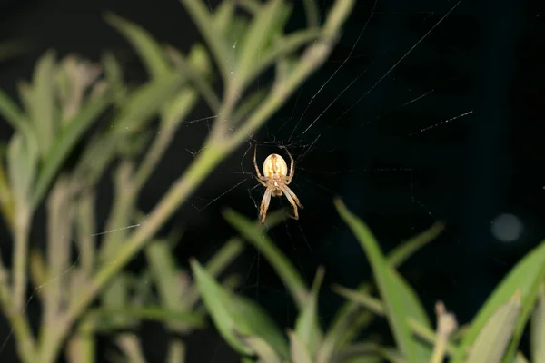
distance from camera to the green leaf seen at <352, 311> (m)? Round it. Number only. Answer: 0.25
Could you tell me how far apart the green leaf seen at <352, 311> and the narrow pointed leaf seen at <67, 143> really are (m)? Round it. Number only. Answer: 0.08
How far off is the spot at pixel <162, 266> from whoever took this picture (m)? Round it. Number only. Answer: 0.28
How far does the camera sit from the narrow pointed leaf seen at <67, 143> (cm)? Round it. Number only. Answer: 25
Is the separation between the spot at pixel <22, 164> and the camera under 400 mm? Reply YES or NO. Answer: YES
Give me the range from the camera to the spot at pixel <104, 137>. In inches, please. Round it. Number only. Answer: 11
